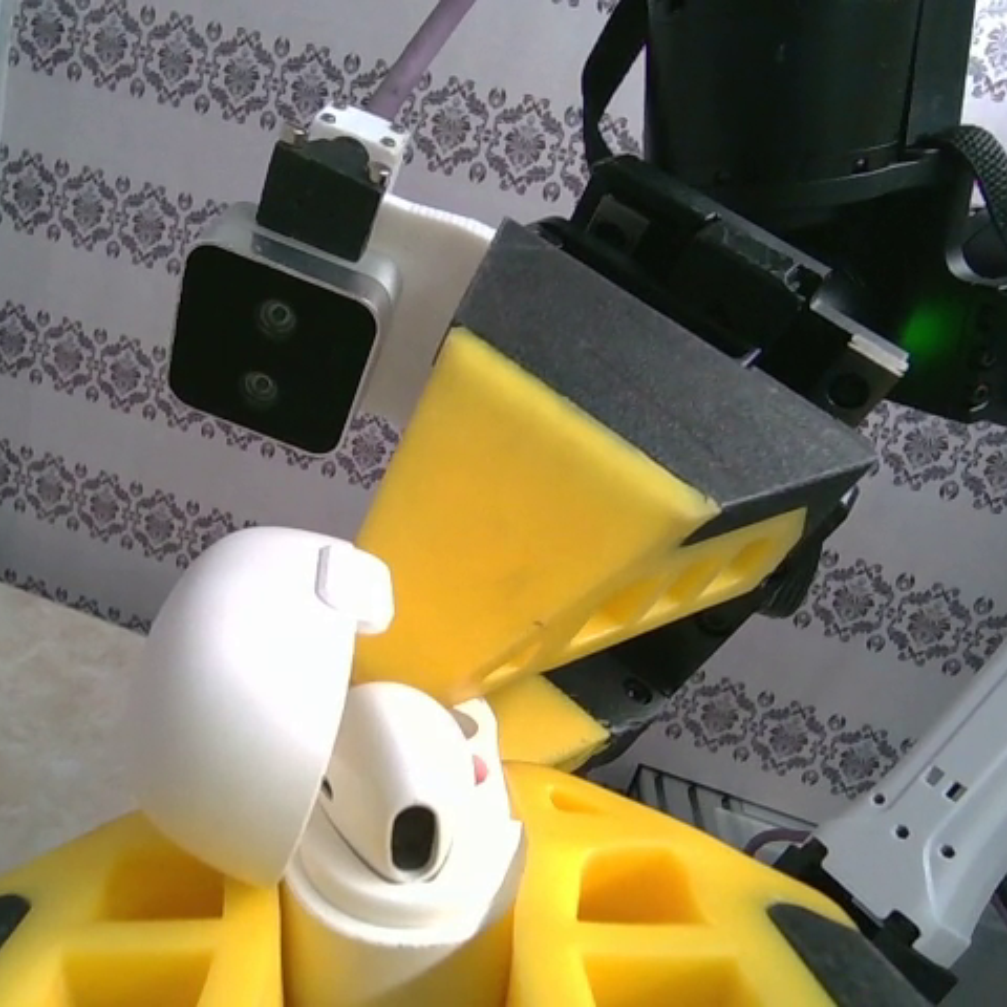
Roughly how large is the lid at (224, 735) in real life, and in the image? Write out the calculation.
True size ≈ 2.9 cm
Edge pixels: (180, 844), (308, 534)
Apparent size = √((308 - 180)² + (844 - 534)²) = 335 px
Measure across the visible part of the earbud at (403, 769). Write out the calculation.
True size ≈ 1.6 cm
Edge pixels: (375, 872), (425, 694)
Apparent size = √((425 - 375)² + (872 - 694)²) = 185 px
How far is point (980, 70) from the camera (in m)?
0.56
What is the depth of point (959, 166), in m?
0.18
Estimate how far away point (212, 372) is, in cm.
17.7
